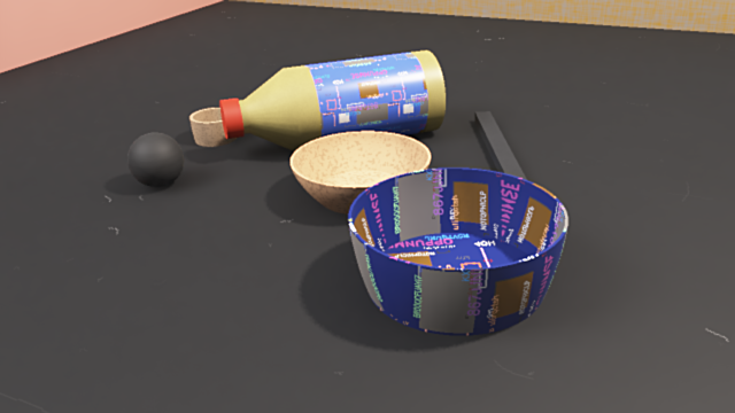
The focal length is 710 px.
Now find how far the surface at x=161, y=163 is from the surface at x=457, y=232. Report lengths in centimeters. 21.6 cm.
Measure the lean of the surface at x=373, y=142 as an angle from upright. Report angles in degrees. 24°.
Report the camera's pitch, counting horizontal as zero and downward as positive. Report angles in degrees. 27°.
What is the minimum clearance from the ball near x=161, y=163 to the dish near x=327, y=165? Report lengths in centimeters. 8.5 cm.
